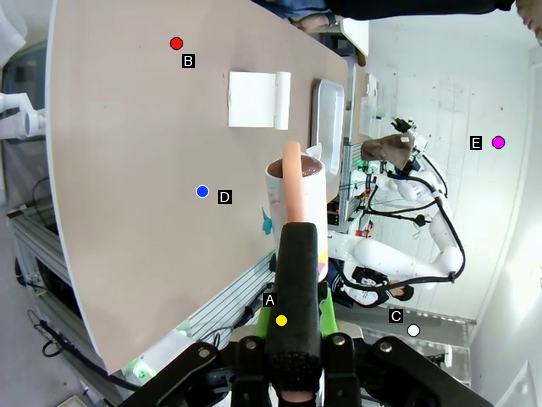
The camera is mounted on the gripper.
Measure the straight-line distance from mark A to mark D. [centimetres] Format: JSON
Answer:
{"estimate_cm": 44.1}
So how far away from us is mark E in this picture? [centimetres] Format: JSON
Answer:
{"estimate_cm": 293.5}
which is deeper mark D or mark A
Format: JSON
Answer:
{"estimate": "mark D"}
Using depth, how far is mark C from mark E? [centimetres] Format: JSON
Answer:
{"estimate_cm": 266.4}
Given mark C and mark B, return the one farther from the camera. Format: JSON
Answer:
{"estimate": "mark C"}
